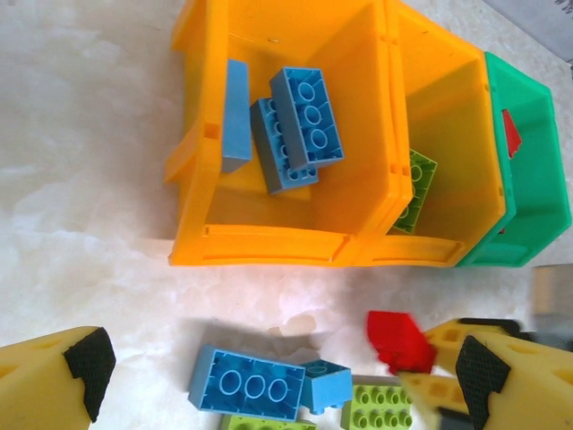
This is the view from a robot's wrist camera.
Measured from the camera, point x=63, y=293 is 180 mm away.
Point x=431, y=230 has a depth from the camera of 314 mm.
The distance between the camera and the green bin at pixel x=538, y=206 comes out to 350 mm.
